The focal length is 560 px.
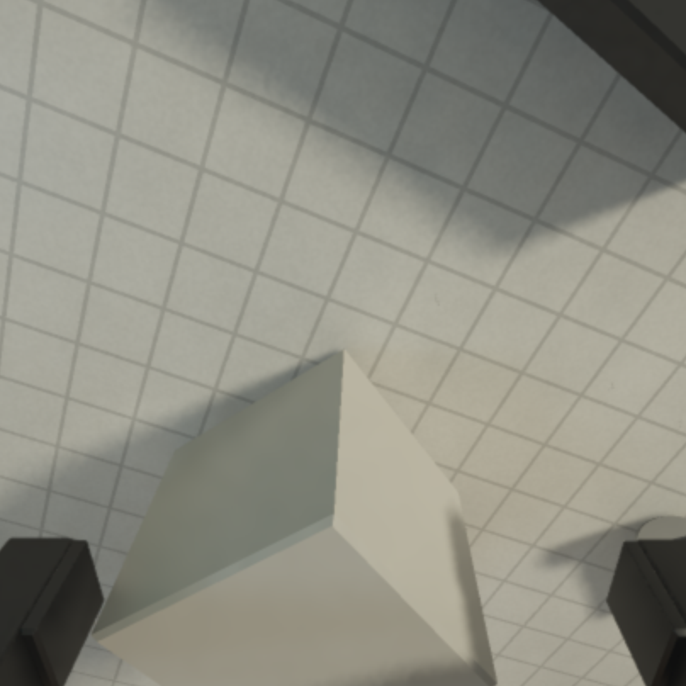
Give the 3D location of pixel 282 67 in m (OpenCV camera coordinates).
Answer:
(-0.008, -0.038, 0.079)

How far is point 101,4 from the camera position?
76 mm

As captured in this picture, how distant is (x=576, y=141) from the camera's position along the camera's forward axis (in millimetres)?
82

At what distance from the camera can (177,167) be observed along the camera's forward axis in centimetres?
8.6

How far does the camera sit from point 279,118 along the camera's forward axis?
0.082m

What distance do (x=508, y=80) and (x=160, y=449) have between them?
0.089m

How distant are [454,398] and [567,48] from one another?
5.8 cm

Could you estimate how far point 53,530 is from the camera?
0.124 meters

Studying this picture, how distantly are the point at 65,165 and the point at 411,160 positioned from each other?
5.2 centimetres

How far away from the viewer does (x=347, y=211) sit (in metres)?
0.088

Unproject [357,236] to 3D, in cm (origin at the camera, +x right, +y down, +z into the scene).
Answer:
(0.2, -1.7, 9.0)

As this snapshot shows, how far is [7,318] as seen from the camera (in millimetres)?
99

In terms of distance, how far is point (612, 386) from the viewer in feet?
0.335
